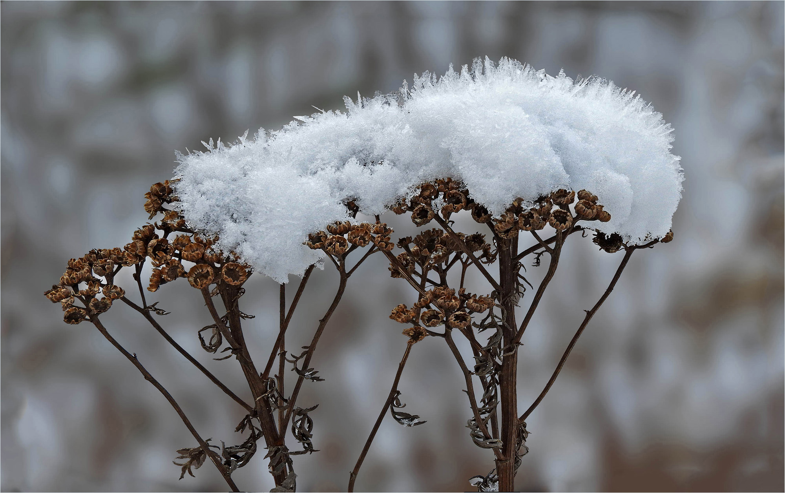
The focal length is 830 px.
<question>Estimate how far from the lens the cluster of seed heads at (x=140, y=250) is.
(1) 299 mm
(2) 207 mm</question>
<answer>2</answer>
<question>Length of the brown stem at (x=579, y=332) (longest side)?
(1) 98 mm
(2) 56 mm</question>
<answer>2</answer>
